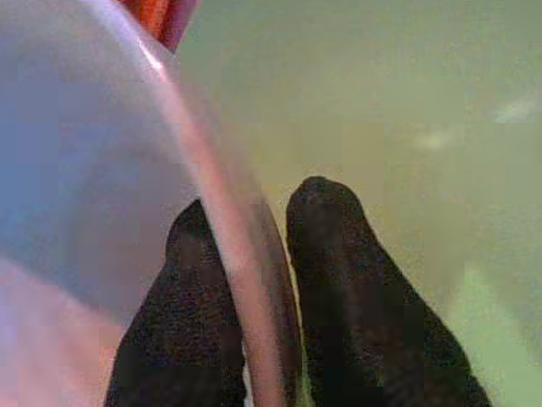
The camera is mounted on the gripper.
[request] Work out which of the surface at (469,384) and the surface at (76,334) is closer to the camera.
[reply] the surface at (469,384)
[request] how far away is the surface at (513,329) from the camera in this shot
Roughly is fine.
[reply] ~11 cm
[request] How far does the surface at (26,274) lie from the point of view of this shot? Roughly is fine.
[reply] ~16 cm
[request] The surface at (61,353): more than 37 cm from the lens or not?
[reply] nope
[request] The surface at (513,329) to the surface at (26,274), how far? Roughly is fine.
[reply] ~14 cm
